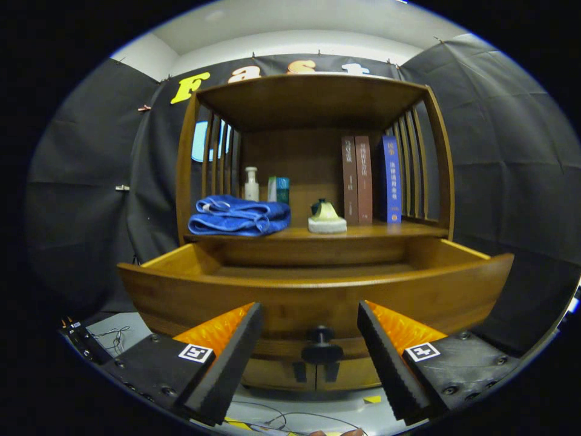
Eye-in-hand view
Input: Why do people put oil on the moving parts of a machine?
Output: Oil reduces friction, so the parts move smoothly and wear out more slowly.
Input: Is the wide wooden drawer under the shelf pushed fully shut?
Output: No, it is pulled open.
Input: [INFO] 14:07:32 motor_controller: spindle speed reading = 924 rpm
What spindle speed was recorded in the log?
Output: 924 rpm
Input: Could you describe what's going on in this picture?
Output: A robot gripper with two dark fingers faces a brown wooden cabinet with an open drawer. The shelf above holds a folded blue towel, some bottles, a brush-like object and a few upright books. Dark cloth hangs around the area, with colorful letters behind the top of the cabinet.
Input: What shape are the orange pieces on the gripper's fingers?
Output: Roughly triangular
Input: Between the small teal box at <281, 189> and the spot at <380, 232>, which is further from where the shot was taken? Answer in JSON.
Output: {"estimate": "small teal box"}
